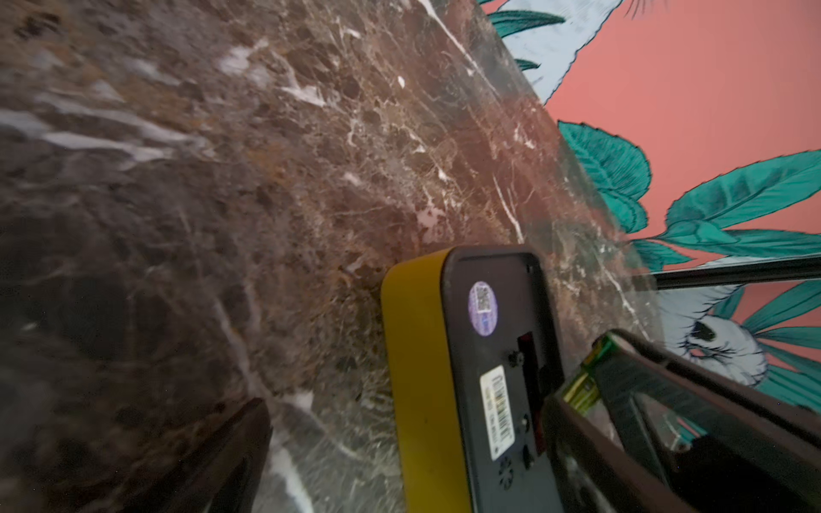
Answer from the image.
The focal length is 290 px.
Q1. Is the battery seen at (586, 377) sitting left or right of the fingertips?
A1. Right

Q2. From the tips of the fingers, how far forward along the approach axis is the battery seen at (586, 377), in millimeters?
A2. Approx. 27 mm

